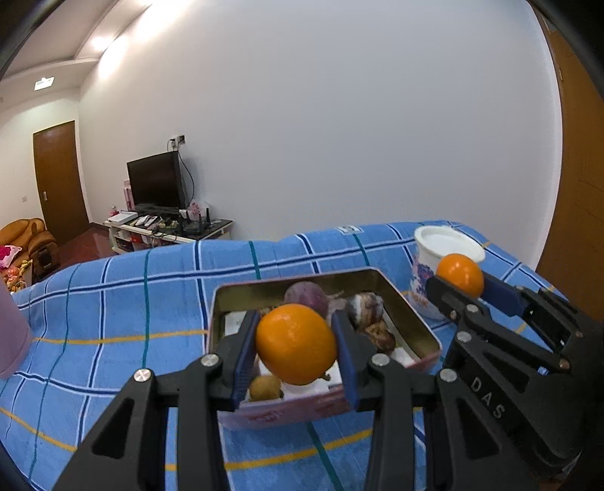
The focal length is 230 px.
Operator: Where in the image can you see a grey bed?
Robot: not in this picture
